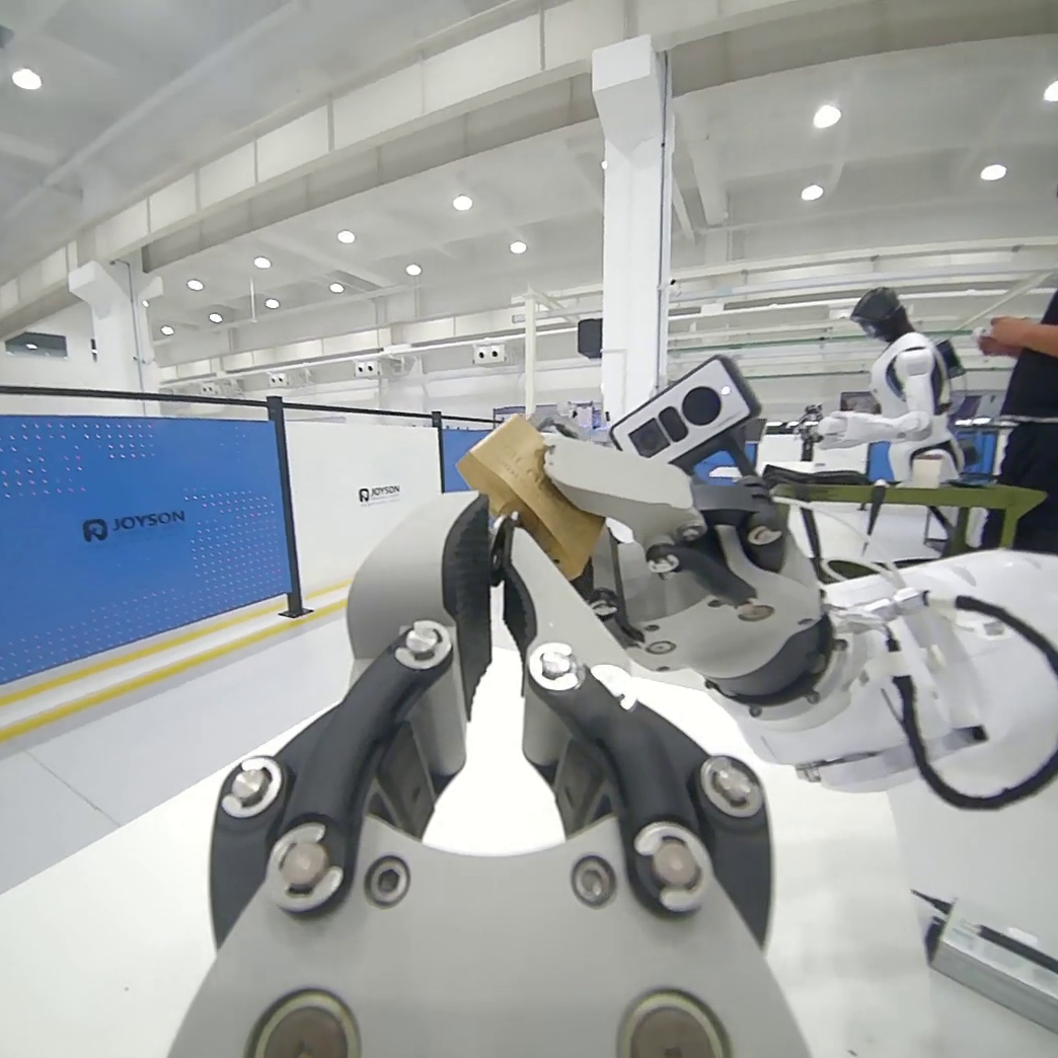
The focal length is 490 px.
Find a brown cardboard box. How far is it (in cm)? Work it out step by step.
Position in the image: (527, 487)
Endpoints: (486, 437), (589, 557)
Size in the image = √((589 − 486)² + (557 − 437)²) = 158 px
Real size ≈ 5.3 cm
Depth = focal length × real size / size in the image = 490 × 5.3 / 158 = 16.4 cm
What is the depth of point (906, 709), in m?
0.23
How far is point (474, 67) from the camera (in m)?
3.46
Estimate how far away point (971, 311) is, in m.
5.02
